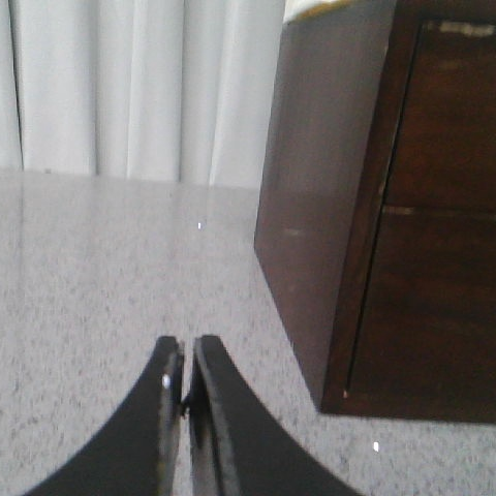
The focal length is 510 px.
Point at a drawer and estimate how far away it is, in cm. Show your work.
Pixel: (457, 154)
Opposite edges: (452, 209), (464, 22)
Span in pixels = √((464 - 452)² + (209 - 22)²) = 187 px
Actual span ≈ 8.1 cm
Distance from the camera = focal length · actual span / span in pixels = 510 · 8.1 / 187 = 22.1 cm
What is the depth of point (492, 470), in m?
0.245
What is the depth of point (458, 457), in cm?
25.2
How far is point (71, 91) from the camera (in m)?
0.695
